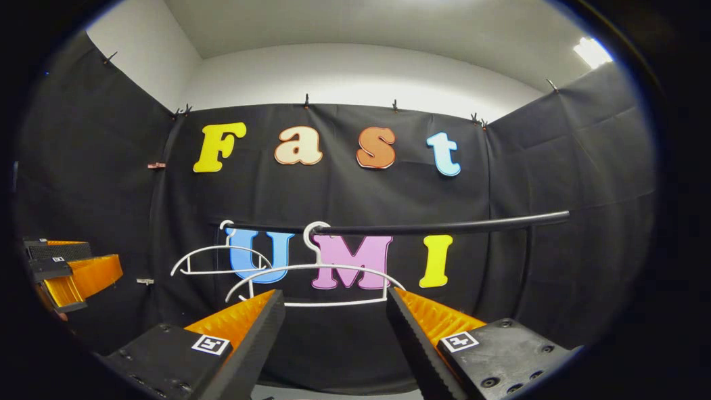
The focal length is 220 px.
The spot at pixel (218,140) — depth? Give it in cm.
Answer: About 91.5 centimeters.
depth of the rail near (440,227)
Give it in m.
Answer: The rail near (440,227) sits about 0.288 meters away.
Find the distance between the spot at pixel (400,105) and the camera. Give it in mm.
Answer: The depth is 1216 millimeters.
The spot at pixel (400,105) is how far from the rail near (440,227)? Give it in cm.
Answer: Around 118.0 centimeters.
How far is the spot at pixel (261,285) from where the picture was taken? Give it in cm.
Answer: It's roughly 81.1 centimeters from the lens.
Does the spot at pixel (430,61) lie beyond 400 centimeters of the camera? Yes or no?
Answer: No
